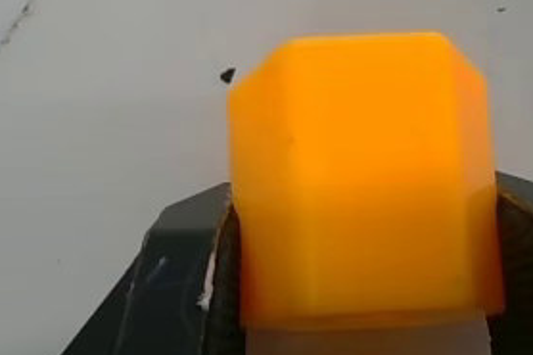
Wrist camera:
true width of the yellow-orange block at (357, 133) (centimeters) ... 3.0
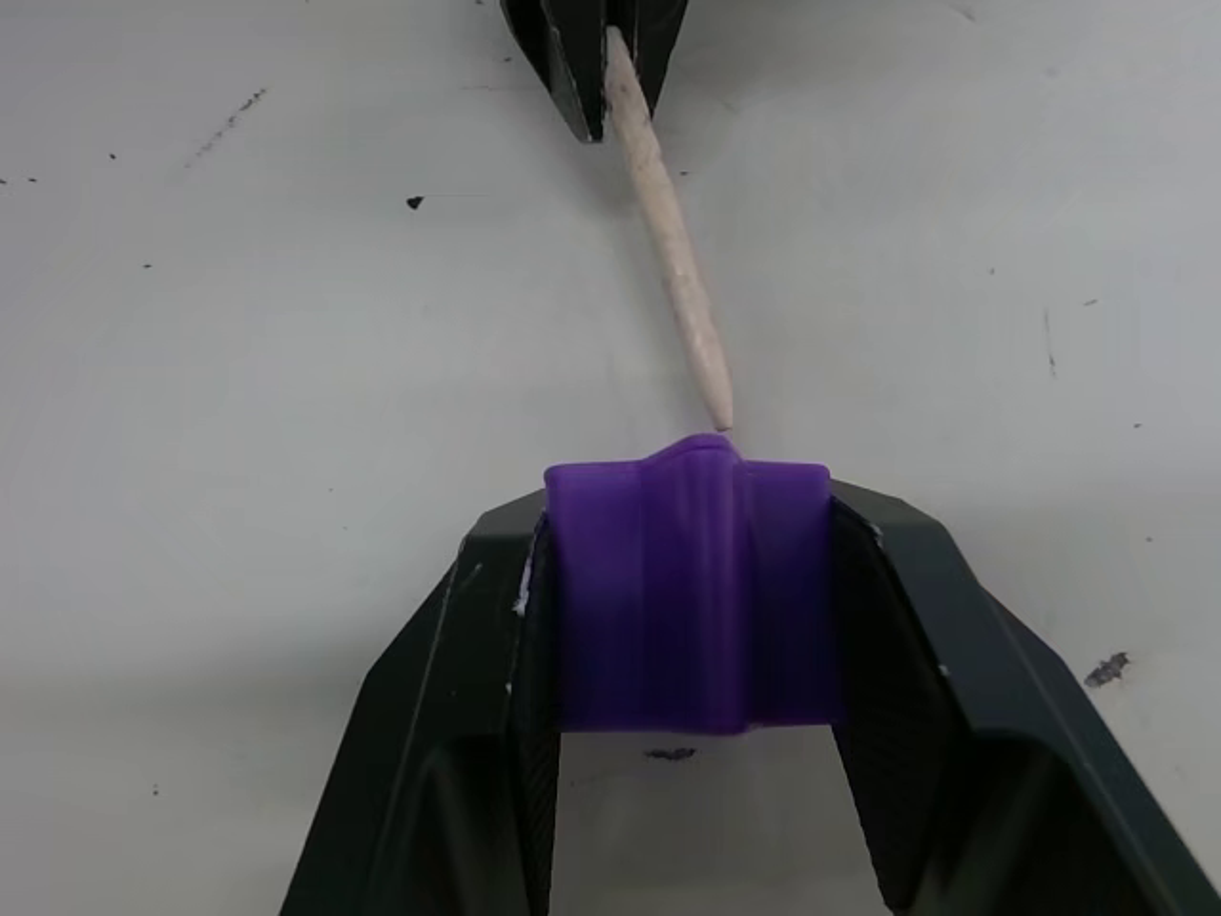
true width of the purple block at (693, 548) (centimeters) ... 2.9
